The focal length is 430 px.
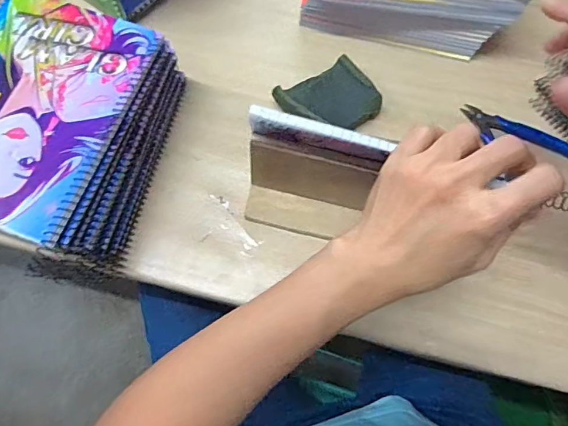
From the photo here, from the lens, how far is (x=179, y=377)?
30.4cm

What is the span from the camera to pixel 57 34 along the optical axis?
349 mm

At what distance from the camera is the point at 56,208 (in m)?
0.308

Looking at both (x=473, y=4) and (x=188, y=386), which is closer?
(x=188, y=386)

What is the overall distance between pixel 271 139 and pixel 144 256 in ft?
0.556

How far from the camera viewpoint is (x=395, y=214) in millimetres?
265

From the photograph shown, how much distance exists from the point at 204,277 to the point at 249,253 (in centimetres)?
4.7

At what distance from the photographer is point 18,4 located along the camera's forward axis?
1.160ft

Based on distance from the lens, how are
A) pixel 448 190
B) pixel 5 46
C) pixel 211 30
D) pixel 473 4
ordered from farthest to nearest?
1. pixel 211 30
2. pixel 473 4
3. pixel 5 46
4. pixel 448 190

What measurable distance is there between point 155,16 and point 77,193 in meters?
0.287

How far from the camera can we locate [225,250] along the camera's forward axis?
1.364ft

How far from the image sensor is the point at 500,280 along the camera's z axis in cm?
42.9

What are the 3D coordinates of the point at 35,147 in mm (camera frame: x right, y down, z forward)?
(-195, -52, 322)

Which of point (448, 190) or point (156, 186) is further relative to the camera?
point (156, 186)

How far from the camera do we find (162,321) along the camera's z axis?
672 mm

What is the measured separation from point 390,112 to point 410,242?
0.802ft

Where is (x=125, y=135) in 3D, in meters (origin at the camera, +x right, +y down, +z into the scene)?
(-0.134, -0.066, 0.348)

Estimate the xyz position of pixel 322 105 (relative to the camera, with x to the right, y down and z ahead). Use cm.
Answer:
(3.8, -11.4, 44.3)

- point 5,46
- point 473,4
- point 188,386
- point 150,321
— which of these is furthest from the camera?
point 150,321

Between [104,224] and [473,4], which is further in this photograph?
[473,4]

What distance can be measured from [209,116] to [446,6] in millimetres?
263

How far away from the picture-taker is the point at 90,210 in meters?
0.335

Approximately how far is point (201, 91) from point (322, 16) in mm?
159
